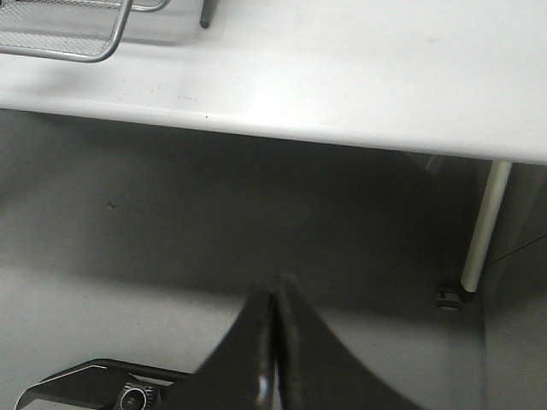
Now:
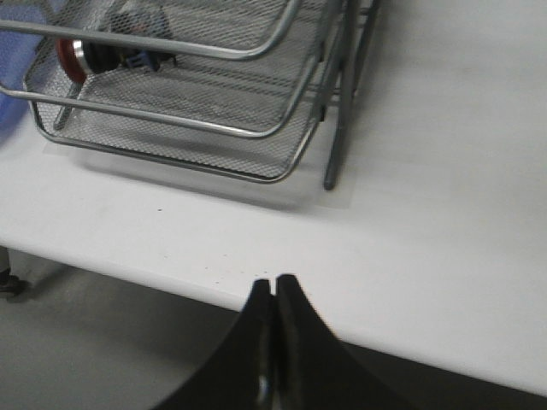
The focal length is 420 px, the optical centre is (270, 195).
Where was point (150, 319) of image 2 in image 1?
[73, 250]
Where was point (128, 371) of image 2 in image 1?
[56, 299]
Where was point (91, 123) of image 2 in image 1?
out of view
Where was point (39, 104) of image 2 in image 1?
out of view
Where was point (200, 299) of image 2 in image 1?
[107, 115]
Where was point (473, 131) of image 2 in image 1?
out of view
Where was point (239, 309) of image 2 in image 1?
[140, 117]
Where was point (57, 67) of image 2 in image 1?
out of view
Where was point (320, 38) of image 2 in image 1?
out of view
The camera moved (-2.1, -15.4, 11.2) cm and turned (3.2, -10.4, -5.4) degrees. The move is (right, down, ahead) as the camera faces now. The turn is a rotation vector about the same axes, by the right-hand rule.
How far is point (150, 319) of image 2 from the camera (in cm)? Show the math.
In image 1: (73, 250)
Lens distortion: small
Without the rotation = (73, 250) rotated by (-3.2, 10.4, 5.4) degrees = (153, 255)
Shift in y = 255 - 319 = -64 px
Pixels from centre = 255 - 195 = 60 px
Depth = (focal length * move down - pixels from centre * move ahead) / shift = (420 * (-15.4) - 60 * 11.2) / (-64) = (-6468 - 672) / (-64) = -7140 / (-64) = 111.6 cm
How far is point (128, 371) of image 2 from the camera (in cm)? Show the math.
In image 1: (56, 299)
Lens distortion: small
Without the rotation = (56, 299) rotated by (-3.2, 10.4, 5.4) degrees = (133, 300)
Shift in y = 300 - 371 = -71 px
Pixels from centre = 300 - 195 = 105 px
Depth = (focal length * move down - pixels from centre * move ahead) / shift = (420 * (-15.4) - 105 * 11.2) / (-71) = (-6468 - 1176) / (-71) = -7644 / (-71) = 107.7 cm
